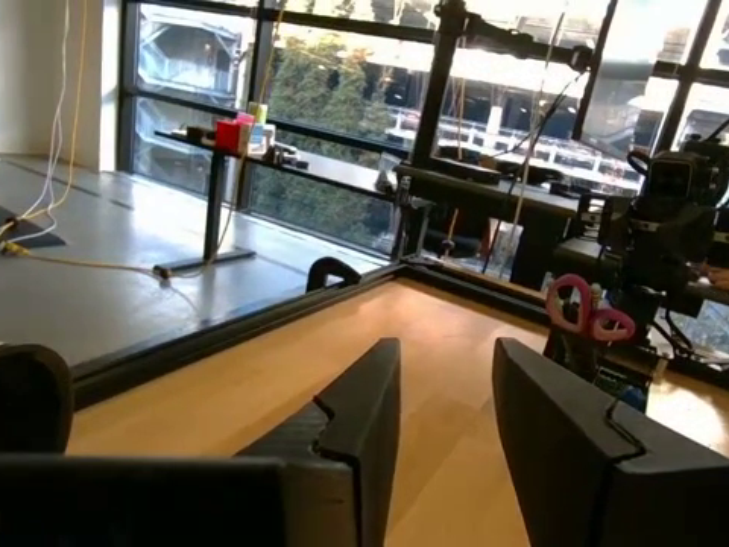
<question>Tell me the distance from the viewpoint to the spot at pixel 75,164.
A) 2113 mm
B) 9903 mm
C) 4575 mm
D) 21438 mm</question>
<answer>C)</answer>
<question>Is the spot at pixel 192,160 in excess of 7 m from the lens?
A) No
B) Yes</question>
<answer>A)</answer>
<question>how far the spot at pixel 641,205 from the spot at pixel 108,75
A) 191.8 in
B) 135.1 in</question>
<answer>A)</answer>
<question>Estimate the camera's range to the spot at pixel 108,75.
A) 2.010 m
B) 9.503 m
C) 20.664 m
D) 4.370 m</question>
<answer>D)</answer>
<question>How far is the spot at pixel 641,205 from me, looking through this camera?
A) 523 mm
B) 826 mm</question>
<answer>A)</answer>
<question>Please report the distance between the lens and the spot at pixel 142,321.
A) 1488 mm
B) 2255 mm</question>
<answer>B)</answer>
